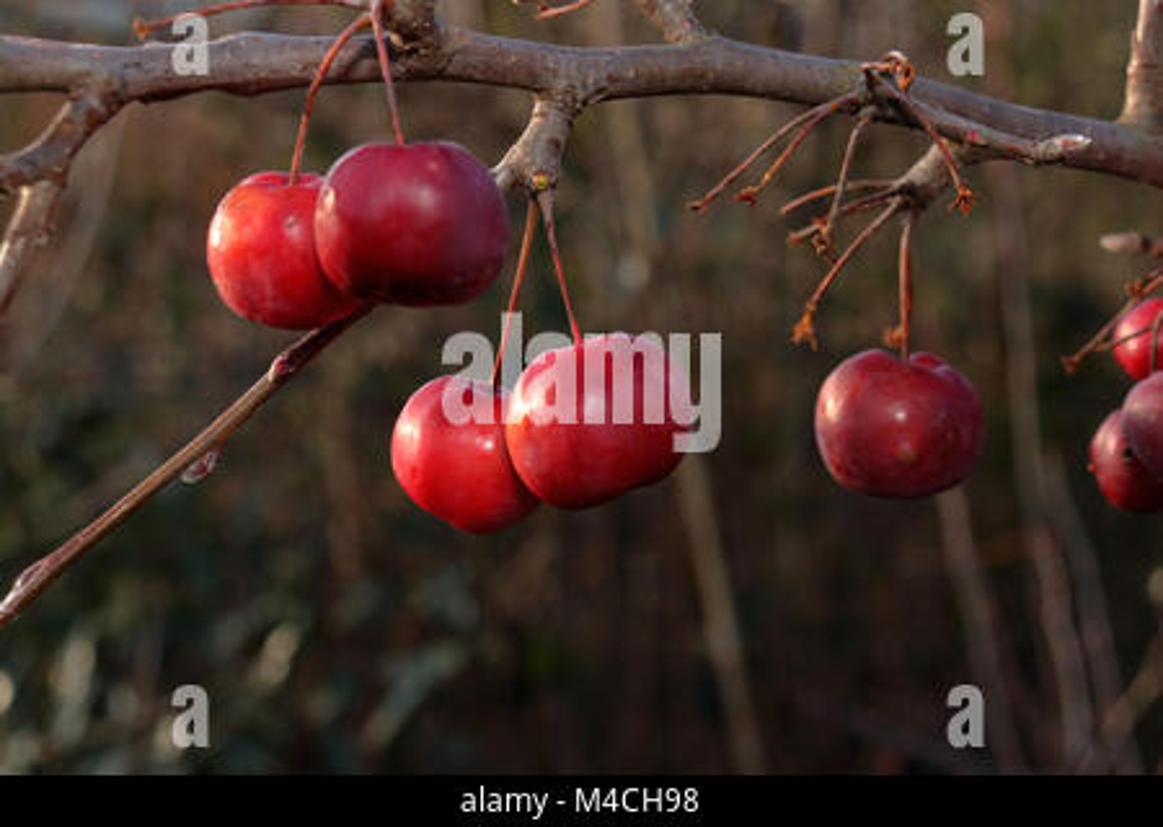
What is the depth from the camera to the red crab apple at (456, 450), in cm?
36.0
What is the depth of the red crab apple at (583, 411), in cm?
34.7
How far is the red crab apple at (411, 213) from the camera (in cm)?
32.3
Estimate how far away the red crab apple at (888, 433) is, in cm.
39.9
